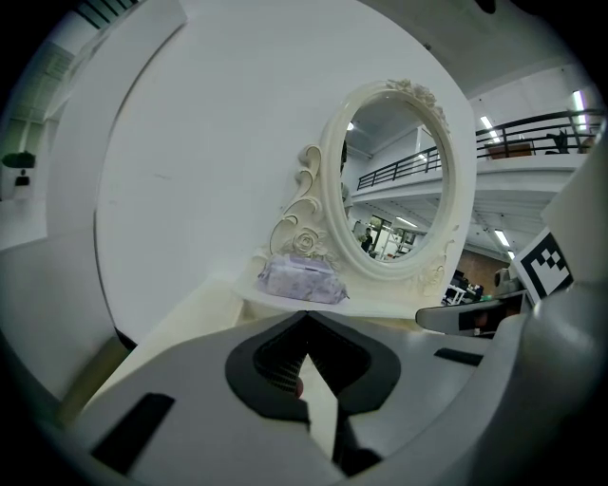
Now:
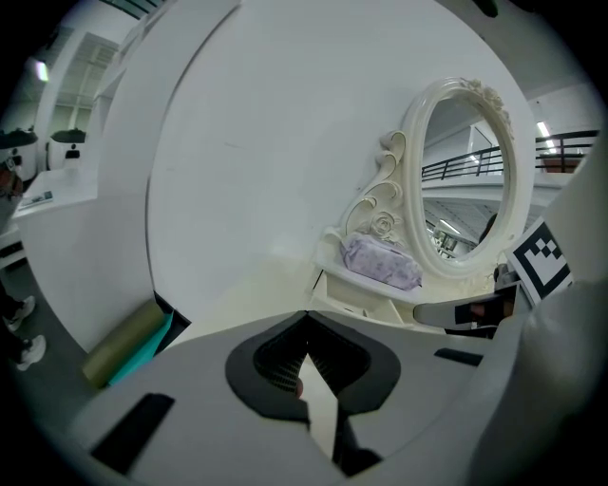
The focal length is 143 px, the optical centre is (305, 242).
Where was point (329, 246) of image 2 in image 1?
[255, 268]
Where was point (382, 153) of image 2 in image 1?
[299, 169]
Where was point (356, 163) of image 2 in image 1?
[277, 183]
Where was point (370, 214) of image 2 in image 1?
[293, 232]
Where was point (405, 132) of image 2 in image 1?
[321, 145]
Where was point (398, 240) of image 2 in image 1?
[326, 253]
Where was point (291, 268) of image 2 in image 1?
[225, 293]
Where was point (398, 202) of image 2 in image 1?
[319, 216]
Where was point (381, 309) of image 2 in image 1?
hidden
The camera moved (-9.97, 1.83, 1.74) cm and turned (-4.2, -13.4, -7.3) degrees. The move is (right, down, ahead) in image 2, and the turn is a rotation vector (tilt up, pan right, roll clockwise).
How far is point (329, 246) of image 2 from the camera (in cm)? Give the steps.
Match in image 1: (255, 268)
Lens distortion: small
Without the rotation = (255, 268) rotated by (4.2, 13.4, 7.3) degrees = (288, 252)
Parallax in x = 288 - 329 = -41 px
Pixels from centre = 288 - 305 = -17 px
Depth = (focal length · move right - pixels from centre · move ahead) / parallax = (143 · (-9.97) - (-17) · 1.74) / (-41) = (-1425.71 - (-29.58)) / (-41) = -1396.13 / (-41) = 34.1 cm
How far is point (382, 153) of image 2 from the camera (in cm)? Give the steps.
Match in image 1: (299, 169)
Lens distortion: too large to triangulate
Depth ≈ 27.8 cm
